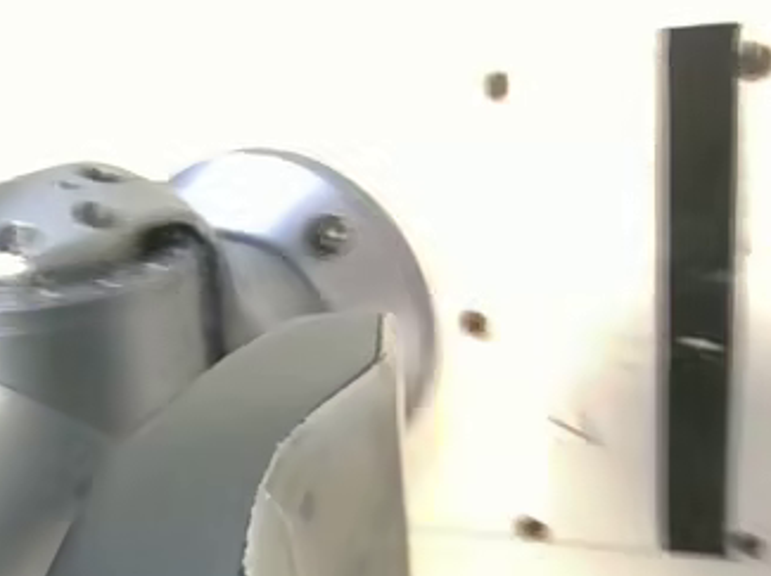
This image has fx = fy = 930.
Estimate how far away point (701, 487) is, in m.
0.270
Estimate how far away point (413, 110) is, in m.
0.251
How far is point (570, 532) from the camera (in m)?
0.291
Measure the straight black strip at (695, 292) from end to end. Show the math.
Actual size ≈ 14.8 cm
Edge pixels: (693, 553), (699, 27)
Size in pixels = √((699 − 693)² + (553 − 27)²) = 526 px
